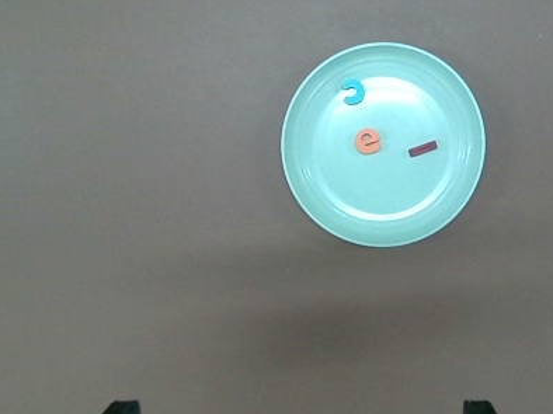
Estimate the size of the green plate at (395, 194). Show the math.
Actual span: about 19.7 cm
Opposite edges: (310, 216), (455, 71)
Span in pixels = sqrt((455 - 310)^2 + (216 - 71)^2) = 205 px
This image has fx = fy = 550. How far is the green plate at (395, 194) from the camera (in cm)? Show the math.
Distance from the camera = focal length * actual span / span in pixels = 550 * 19.7 / 205 = 52.9 cm
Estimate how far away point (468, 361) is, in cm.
58.1
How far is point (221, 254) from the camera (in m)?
0.570
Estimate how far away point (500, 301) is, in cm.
57.2
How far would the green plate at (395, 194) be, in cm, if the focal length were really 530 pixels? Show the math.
Distance from the camera = focal length * actual span / span in pixels = 530 * 19.7 / 205 = 50.9 cm
